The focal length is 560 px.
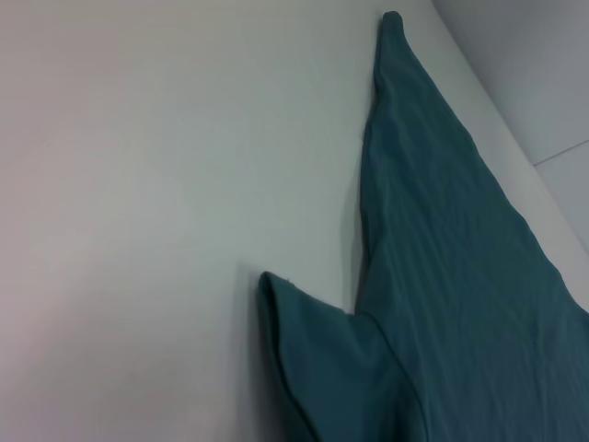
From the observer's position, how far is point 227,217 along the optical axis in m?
0.234

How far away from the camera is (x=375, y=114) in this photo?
438mm

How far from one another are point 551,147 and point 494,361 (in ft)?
2.281

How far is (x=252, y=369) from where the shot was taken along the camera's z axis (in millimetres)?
209

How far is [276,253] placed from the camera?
0.828 feet

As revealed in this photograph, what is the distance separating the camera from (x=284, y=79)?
0.338m

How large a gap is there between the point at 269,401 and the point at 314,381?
30mm

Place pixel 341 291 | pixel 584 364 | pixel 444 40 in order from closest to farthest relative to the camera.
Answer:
pixel 341 291, pixel 584 364, pixel 444 40

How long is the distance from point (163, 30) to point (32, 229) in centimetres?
13.1

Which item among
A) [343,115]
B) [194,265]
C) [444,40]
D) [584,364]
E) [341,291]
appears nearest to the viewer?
[194,265]

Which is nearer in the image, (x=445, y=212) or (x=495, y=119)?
(x=445, y=212)

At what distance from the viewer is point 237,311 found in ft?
0.706

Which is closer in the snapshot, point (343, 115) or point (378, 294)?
point (378, 294)

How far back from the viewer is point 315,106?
1.176 feet

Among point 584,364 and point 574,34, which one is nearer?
point 584,364

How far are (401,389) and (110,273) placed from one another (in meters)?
0.160

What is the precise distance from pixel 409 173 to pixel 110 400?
335mm

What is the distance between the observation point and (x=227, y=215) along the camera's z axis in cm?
23.5

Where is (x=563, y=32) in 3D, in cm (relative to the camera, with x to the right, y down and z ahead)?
(43.0, -30.1, 88.5)

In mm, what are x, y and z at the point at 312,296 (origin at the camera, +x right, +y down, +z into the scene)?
(11, 34, 261)

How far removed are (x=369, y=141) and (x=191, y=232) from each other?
222mm

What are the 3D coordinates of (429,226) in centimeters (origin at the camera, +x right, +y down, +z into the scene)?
(10.9, 0.1, 43.5)

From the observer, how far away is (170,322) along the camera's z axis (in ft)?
0.610
